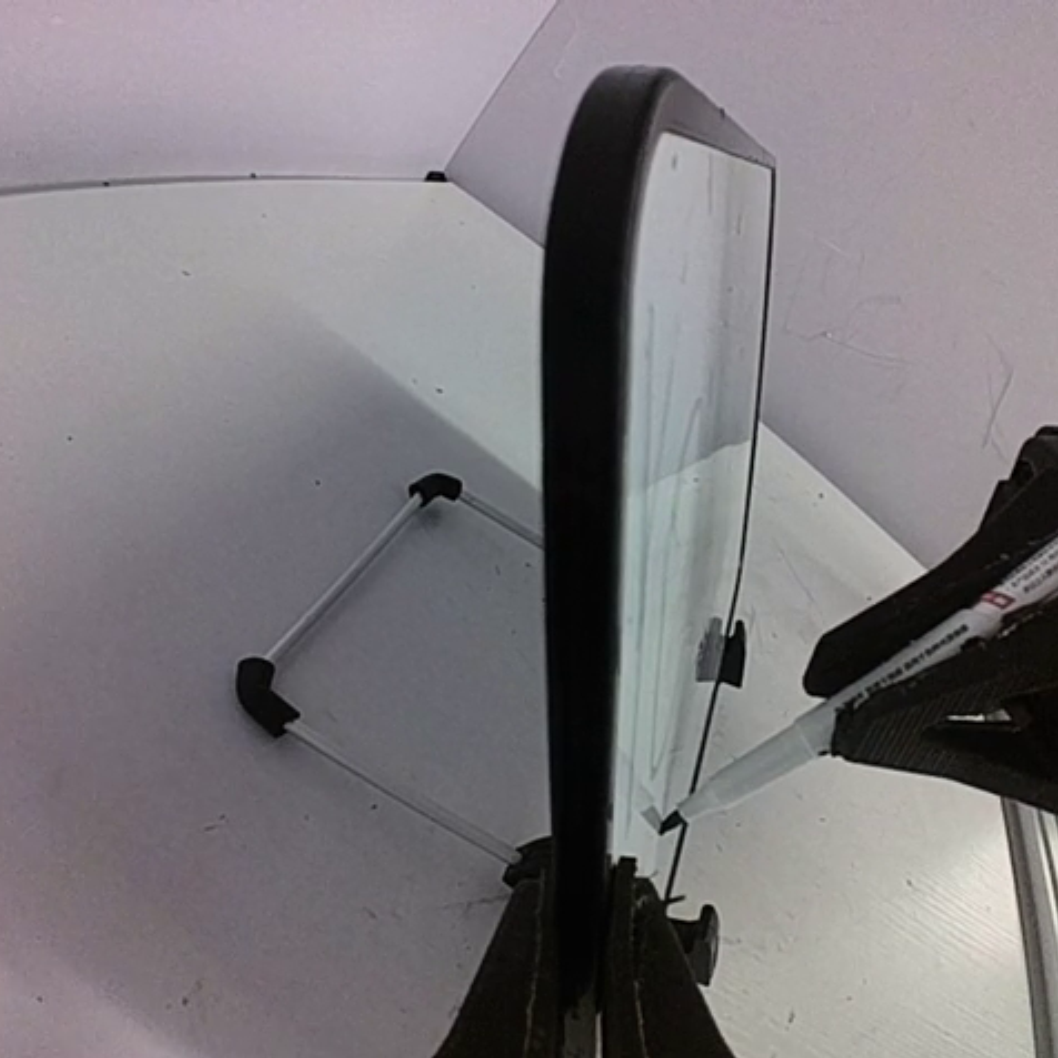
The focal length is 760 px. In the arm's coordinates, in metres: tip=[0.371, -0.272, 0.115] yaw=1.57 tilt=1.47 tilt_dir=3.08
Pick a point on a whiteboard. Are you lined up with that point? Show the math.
Whiteboard: at (576, 443)
Where the gripper would land, going straight down: below the picture
Error right in the picture ≈ -0.037 m
Error up in the picture ≈ -0.001 m
Picture right, in the arm's axes = (cos(yaw), sin(yaw)) = (cos(1.57), sin(1.57)) = (0.001, 1.000)
Picture up, in the arm's axes = (-sin(yaw), cos(yaw)) = (-1.000, 0.001)
Move = error right × picture right + error up × picture up = -0.037 × (0.001, 1.000) + (-0.001) × (-1.000, 0.001) = (0.001, -0.037) m
Target = tip + move = (0.371, -0.272) + (0.001, -0.037) = (0.372, -0.309) m
Distance to move = √(0.001² + (-0.037)²) = 0.037 m
Lined up (within 0.02 m)? 0.037 ≥ 0.02, so no
